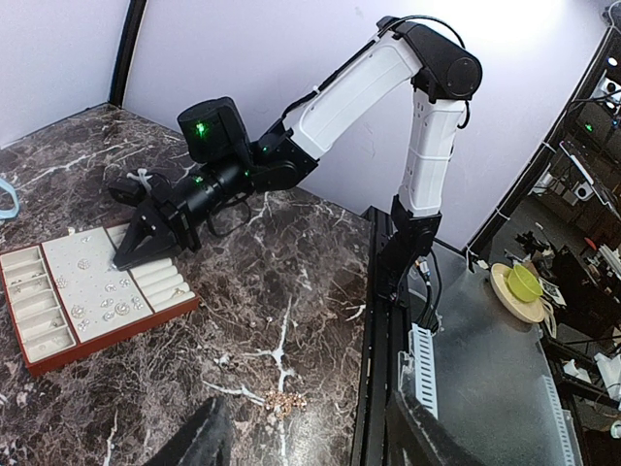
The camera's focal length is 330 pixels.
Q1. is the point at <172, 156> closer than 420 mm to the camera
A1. No

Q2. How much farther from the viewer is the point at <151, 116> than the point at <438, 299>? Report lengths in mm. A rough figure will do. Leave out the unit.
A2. 183

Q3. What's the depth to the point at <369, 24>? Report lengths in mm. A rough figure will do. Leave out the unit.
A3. 574

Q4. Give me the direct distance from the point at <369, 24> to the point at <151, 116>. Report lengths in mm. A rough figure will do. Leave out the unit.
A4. 582

